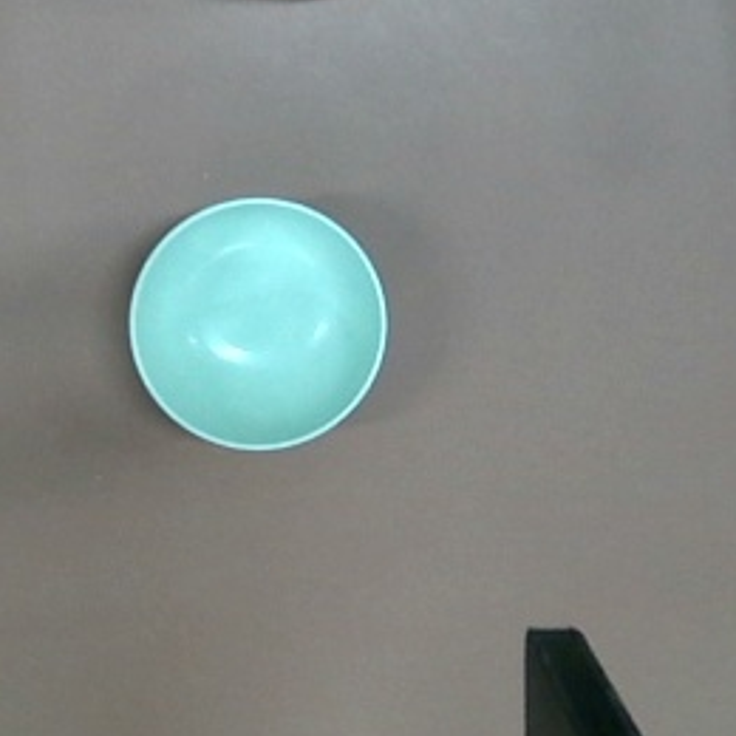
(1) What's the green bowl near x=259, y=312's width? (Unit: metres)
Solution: 0.138 metres
